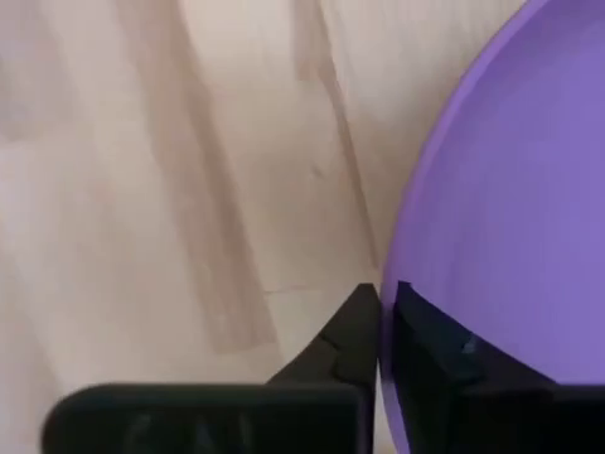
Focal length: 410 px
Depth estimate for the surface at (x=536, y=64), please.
Around 9.9 centimetres.
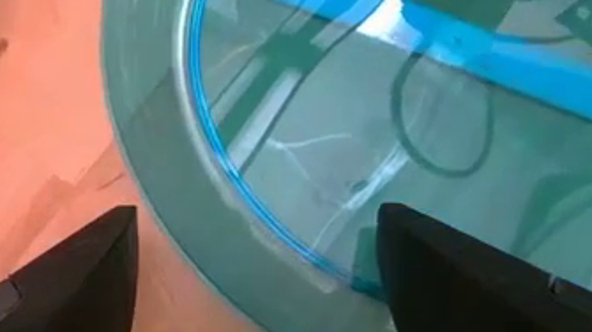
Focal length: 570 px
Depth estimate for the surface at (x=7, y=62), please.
Around 12.9 centimetres.
